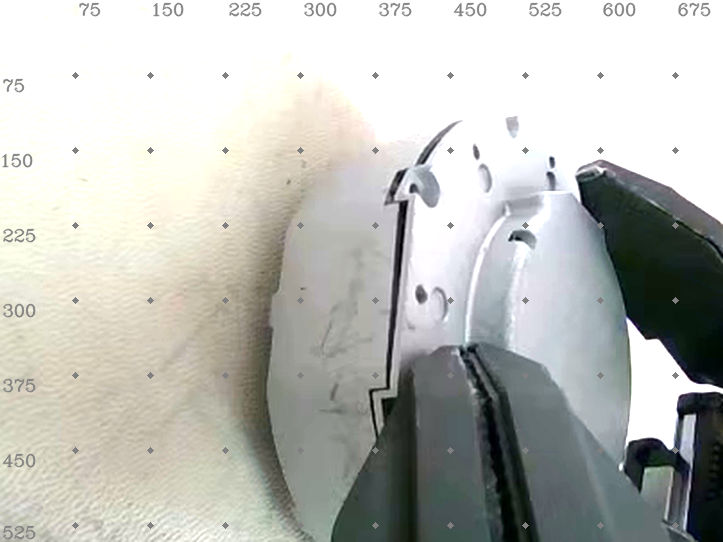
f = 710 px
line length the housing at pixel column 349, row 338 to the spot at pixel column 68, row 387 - 3.8 cm
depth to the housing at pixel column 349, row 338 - 9.9 cm
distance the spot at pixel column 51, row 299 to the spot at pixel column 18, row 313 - 0.5 cm
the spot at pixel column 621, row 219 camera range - 14.4 cm
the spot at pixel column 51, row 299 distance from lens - 9.3 cm
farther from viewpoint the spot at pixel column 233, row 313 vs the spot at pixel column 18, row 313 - the spot at pixel column 233, row 313
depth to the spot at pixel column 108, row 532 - 9.3 cm
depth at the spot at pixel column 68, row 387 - 9.3 cm
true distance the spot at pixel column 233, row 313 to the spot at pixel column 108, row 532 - 3.9 cm
